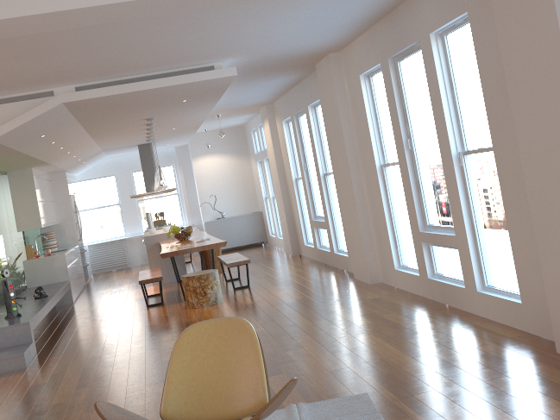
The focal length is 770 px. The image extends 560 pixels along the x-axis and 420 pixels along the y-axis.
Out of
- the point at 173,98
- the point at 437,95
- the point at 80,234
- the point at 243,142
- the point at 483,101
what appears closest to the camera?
the point at 483,101

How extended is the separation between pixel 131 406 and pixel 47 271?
734 cm

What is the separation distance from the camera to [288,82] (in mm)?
10778

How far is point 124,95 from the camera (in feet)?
25.7

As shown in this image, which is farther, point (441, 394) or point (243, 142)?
point (243, 142)

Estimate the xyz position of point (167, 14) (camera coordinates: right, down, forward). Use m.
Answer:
(-0.76, -1.33, 5.12)

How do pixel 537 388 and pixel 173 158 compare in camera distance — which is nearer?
pixel 537 388

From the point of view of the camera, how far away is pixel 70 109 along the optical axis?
26.8 ft

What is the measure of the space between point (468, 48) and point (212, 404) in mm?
3493

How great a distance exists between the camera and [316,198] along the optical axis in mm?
11806

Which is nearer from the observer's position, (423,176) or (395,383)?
(395,383)

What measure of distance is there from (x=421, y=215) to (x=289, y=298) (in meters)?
2.22

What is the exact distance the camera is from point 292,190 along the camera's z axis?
13.1 meters

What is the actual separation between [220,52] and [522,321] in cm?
374

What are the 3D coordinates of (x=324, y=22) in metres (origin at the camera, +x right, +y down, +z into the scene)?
(0.40, -1.70, 6.87)

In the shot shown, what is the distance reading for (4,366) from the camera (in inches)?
292

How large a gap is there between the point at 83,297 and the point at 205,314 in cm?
476

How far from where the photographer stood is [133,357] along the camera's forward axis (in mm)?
7107

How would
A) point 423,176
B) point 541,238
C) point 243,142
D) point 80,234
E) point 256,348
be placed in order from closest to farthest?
point 256,348 < point 541,238 < point 423,176 < point 80,234 < point 243,142

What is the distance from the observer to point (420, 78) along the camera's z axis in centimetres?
679

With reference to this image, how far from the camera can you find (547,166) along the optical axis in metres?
4.60

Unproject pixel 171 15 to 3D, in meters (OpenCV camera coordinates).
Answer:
(-0.79, -1.42, 5.50)

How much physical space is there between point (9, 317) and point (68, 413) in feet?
11.4
